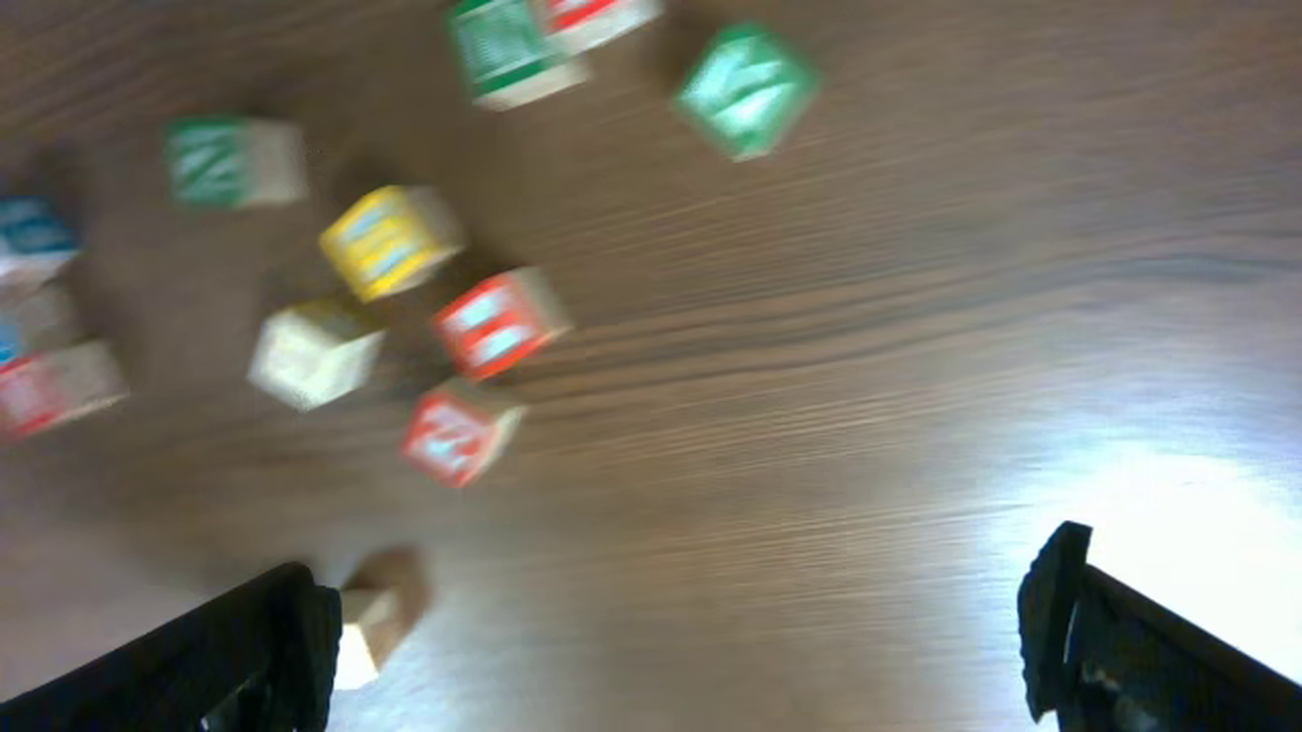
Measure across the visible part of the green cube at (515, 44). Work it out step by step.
True size ≈ 3.1 cm
Edges: (463, 62), (548, 33)
Size in pixels = √((548 - 463)² + (62 - 33)²) = 90 px
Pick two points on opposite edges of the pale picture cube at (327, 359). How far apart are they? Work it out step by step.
True size ≈ 4.6 cm
Edges: (263, 327), (365, 378)
Size in pixels = √((365 - 263)² + (378 - 327)²) = 114 px
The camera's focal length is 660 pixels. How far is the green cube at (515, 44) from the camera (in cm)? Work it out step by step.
Depth = focal length · true size / size in pixels = 660 · 3.1 / 90 = 22.7 cm
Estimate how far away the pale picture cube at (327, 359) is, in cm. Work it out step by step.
Depth = focal length · true size / size in pixels = 660 · 4.6 / 114 = 26.6 cm
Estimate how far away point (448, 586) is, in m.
0.32
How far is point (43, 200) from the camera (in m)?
0.30
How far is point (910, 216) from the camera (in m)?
0.24
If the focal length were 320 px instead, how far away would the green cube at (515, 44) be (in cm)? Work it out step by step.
Depth = focal length · true size / size in pixels = 320 · 3.1 / 90 = 11.0 cm
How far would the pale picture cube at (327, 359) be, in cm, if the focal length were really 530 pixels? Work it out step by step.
Depth = focal length · true size / size in pixels = 530 · 4.6 / 114 = 21.4 cm
